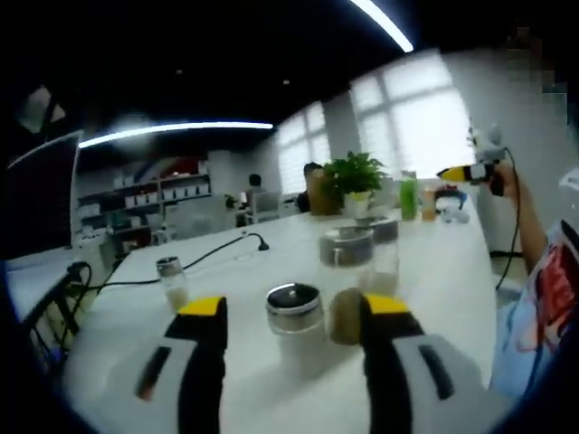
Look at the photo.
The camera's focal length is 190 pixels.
**Question:** If I'm looking through this camera, how far away is the surface at (260, 355)? Measure in inches. Number only.
**Answer:** 6.3

**Question:** Camera distance of the surface at (322, 132)? Measure in inches. Number only.
**Answer:** 126.3

**Question:** Would you say the surface at (204, 337) lies more than 2 inches from where the camera is? (yes/no)
**Answer:** Yes.

